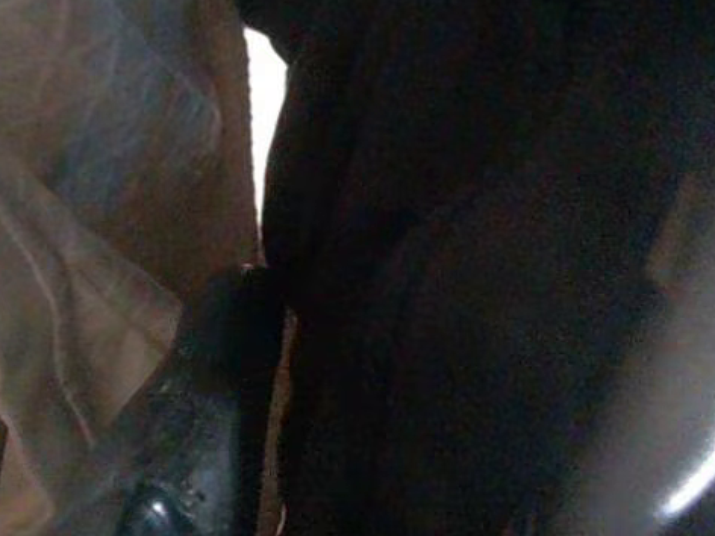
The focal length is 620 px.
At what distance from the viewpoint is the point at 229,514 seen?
6.2 centimetres

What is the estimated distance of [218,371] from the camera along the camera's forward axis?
0.069 meters

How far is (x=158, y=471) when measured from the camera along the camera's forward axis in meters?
0.058

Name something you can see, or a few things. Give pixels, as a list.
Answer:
- black cloth (459, 262)

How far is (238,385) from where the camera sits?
0.069m

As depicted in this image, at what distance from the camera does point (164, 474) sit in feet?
0.191
